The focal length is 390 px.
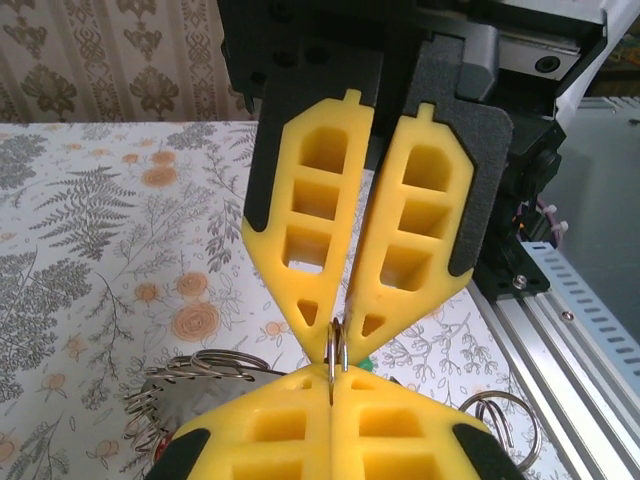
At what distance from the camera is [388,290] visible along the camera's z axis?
0.299 ft

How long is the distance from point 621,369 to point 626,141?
1.592 ft

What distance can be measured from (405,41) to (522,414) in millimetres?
300

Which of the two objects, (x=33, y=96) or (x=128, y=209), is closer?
(x=128, y=209)

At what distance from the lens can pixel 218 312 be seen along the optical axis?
1.102 feet

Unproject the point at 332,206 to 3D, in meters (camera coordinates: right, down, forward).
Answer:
(0.002, -0.008, 0.097)

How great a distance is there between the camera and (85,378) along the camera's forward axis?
0.932 feet

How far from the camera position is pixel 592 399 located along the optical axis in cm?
30.8

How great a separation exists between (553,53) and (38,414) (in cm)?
34.6

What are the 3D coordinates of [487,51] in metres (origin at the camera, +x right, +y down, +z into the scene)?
(0.039, -0.044, 0.091)

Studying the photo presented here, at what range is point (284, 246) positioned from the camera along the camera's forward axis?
0.092m

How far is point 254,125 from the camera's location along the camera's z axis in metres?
0.567

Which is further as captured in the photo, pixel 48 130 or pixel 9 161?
pixel 48 130

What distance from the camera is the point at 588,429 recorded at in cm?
29.0

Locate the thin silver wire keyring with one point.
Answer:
(333, 359)

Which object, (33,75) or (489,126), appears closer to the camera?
(489,126)

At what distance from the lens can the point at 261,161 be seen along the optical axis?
0.091 m

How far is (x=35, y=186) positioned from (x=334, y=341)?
1.568ft
